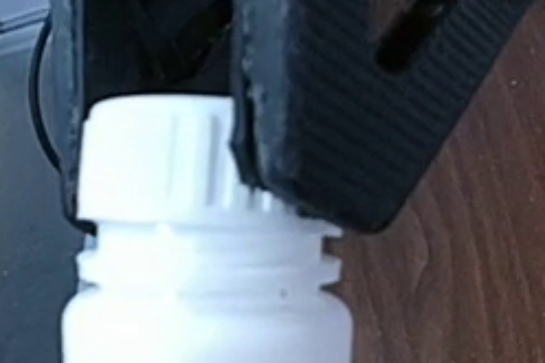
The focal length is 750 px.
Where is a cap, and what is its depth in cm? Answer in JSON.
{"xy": [159, 161], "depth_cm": 6.9}
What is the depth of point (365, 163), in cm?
6.9
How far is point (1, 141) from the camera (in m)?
0.626
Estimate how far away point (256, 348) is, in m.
0.065
